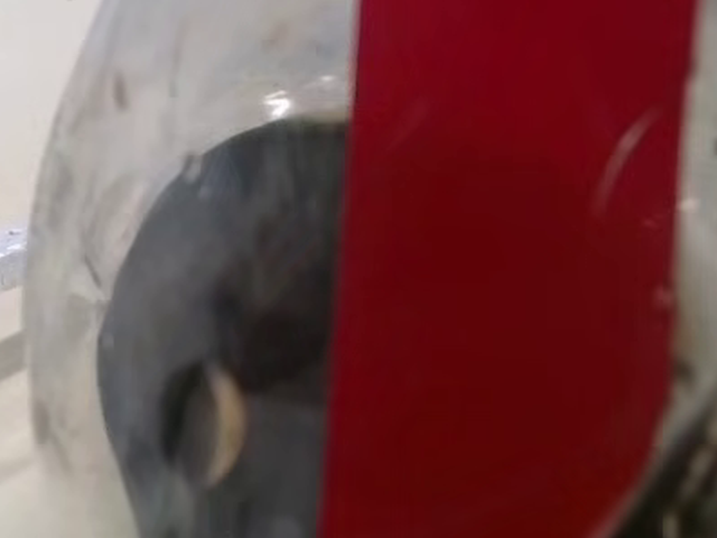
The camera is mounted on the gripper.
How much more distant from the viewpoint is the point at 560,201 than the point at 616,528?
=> Approximately 38 mm.
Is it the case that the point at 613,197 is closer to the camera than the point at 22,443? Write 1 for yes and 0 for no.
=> 1
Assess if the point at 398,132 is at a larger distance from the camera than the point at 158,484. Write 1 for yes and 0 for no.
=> 1
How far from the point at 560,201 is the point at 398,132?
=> Approximately 31 mm.
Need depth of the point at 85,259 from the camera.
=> Approximately 124 mm.
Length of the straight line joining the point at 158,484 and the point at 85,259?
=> Approximately 52 mm.
